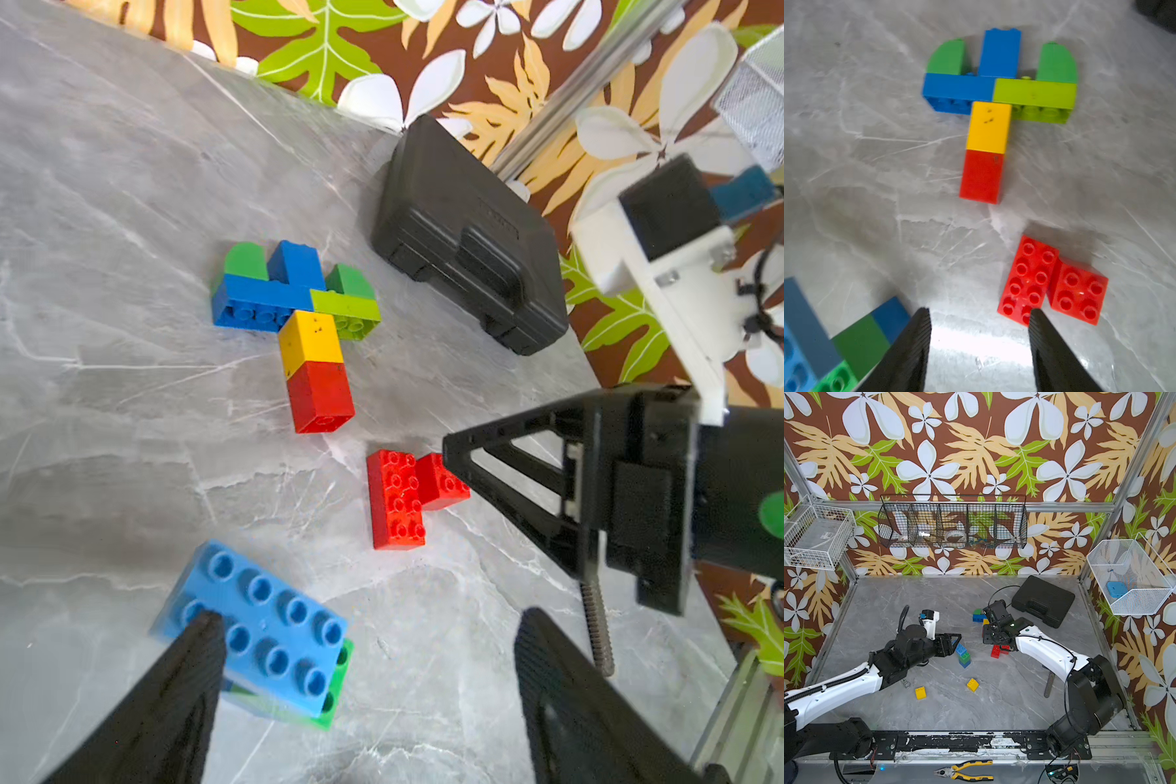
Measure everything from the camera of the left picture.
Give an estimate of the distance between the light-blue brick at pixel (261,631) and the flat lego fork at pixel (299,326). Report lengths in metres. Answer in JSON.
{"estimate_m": 0.196}
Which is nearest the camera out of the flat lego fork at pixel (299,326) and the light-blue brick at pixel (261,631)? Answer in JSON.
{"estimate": "light-blue brick"}
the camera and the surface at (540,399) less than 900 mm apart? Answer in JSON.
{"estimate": true}
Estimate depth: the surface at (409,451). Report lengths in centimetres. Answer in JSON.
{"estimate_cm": 36.5}
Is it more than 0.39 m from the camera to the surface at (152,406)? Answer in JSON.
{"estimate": false}
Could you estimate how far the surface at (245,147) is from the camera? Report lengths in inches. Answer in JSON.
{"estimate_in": 15.5}
